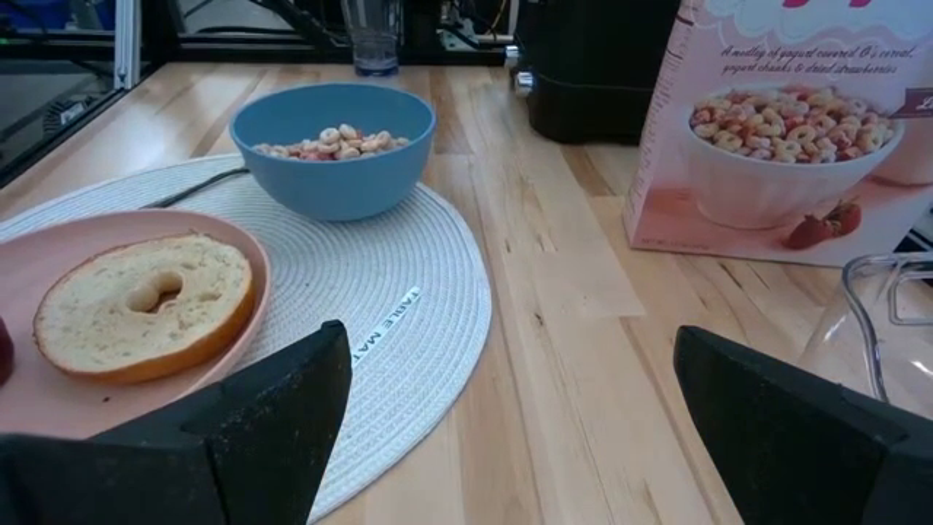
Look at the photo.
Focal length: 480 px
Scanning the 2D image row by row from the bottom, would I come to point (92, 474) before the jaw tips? Yes.
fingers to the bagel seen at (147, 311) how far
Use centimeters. 26.2 cm, roughly.
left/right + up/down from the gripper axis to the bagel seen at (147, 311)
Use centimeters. Go 20.3 cm left and 6.7 cm down.
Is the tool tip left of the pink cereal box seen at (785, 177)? Yes
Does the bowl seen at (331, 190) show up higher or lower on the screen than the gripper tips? In the image, the bowl seen at (331, 190) appears higher than the gripper tips.
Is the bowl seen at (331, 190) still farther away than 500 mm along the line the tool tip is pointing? No
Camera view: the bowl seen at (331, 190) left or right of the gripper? Left!
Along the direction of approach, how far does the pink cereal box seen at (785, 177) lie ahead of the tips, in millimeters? That'd be 212 mm.
